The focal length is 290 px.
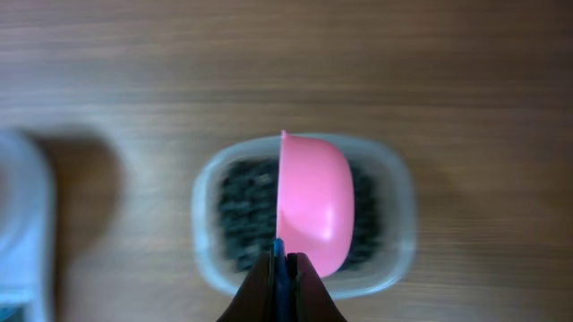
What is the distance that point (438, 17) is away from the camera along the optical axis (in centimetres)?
29.8

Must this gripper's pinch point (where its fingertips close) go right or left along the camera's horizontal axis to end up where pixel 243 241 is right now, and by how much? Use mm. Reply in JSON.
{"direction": "left", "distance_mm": 31}

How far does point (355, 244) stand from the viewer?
24.2 centimetres

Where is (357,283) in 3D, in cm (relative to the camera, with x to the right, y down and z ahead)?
(5.5, 9.0, 21.3)

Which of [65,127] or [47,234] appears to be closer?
[47,234]

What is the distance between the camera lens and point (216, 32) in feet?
1.012

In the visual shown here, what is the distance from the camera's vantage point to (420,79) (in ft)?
0.962

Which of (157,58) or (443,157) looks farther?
(157,58)

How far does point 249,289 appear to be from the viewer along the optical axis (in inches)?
2.66

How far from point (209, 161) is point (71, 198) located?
15.0cm

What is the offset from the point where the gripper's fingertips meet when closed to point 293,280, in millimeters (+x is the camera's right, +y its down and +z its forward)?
(3, -3, -19)

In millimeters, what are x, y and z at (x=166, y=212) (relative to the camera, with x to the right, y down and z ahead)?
(-119, 53, 293)

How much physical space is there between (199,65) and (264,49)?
0.233 ft

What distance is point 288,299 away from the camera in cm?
7.4

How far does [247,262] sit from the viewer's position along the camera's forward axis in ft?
0.754

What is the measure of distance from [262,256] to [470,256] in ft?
0.889

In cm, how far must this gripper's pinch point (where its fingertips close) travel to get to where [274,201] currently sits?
13.2

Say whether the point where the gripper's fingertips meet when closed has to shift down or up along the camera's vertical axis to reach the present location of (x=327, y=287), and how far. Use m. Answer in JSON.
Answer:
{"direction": "down", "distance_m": 0.059}

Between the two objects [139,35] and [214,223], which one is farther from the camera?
[139,35]

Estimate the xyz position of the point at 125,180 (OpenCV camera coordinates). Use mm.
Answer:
(-163, 20, 298)

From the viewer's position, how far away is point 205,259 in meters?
0.214

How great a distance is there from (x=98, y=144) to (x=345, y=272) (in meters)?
0.276

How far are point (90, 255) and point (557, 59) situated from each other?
510 millimetres

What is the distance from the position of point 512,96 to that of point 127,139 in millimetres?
395

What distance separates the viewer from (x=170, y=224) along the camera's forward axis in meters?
0.292
